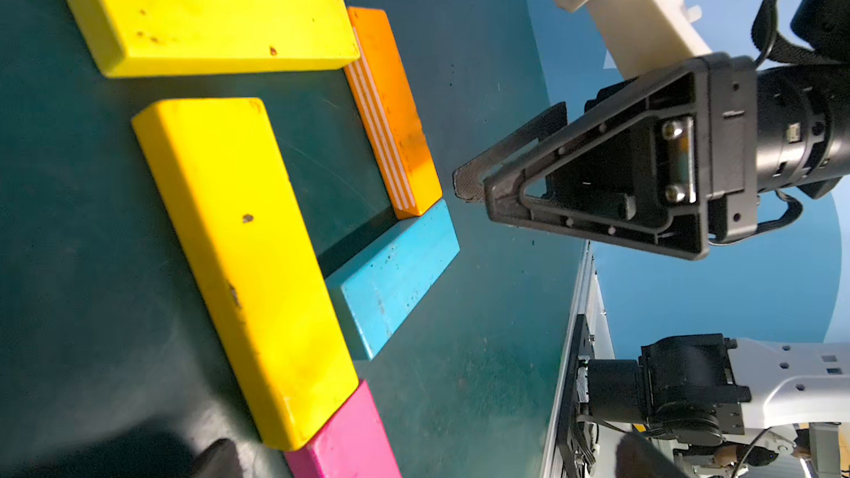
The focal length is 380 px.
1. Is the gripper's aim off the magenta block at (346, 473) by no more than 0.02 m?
No
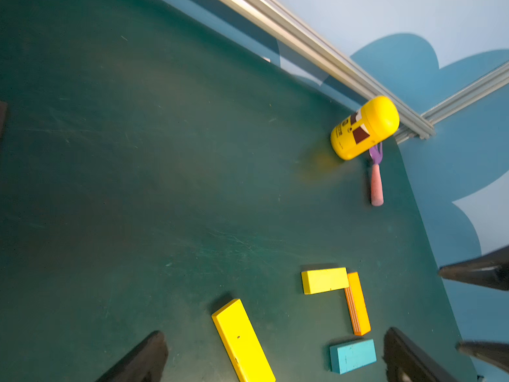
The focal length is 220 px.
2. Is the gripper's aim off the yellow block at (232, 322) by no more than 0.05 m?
No
